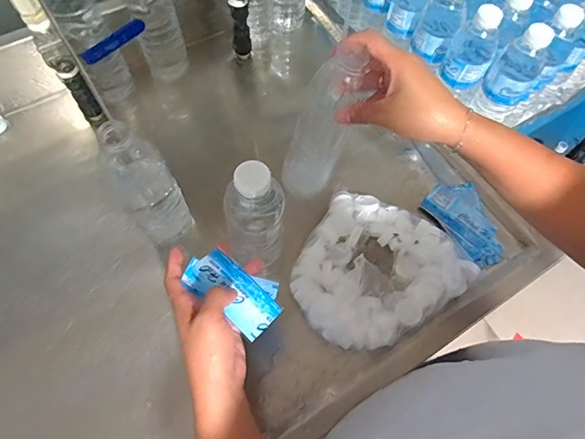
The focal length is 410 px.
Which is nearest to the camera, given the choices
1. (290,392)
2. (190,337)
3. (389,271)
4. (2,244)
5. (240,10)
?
(190,337)

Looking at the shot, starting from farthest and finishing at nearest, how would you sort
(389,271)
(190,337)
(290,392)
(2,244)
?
1. (2,244)
2. (389,271)
3. (290,392)
4. (190,337)

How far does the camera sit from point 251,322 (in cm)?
41.2

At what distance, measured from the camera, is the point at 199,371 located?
0.346 metres

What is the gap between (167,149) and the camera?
73.3 cm

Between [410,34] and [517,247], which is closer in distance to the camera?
[517,247]

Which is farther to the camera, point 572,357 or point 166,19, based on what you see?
point 166,19

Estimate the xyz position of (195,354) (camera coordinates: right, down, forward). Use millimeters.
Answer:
(-82, 114, 349)

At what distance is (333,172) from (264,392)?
0.891 feet

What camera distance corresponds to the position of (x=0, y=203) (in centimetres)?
64.1

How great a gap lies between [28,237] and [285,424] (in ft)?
1.712

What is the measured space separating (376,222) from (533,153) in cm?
21.0

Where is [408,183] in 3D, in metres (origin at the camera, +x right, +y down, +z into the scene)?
(0.170, -0.052, 0.593)

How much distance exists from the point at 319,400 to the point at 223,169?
480mm

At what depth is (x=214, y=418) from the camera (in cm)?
33.6

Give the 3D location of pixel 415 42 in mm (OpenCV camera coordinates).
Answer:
(180, -258, 593)

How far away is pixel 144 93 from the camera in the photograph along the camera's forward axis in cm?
68.3

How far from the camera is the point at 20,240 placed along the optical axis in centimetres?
68.5

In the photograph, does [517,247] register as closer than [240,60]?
Yes

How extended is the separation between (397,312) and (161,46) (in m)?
0.502

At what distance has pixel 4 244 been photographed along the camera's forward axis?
67.5 cm

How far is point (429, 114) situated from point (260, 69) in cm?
42.2

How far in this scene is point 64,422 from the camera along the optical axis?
0.491m
